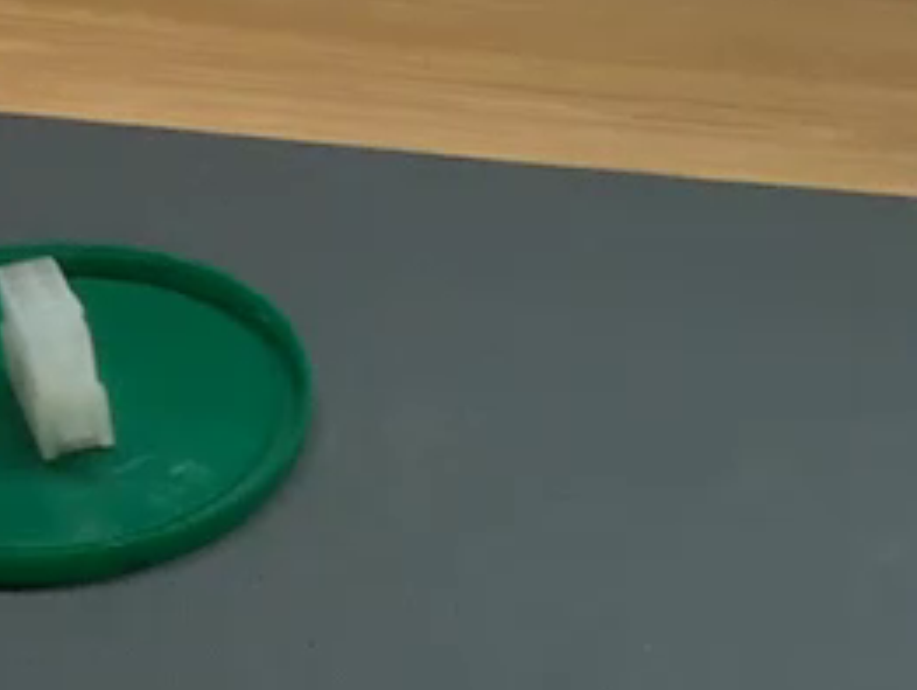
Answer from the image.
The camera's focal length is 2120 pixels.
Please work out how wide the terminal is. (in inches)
approx. 0.6 in

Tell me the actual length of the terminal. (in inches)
approx. 1.4 in

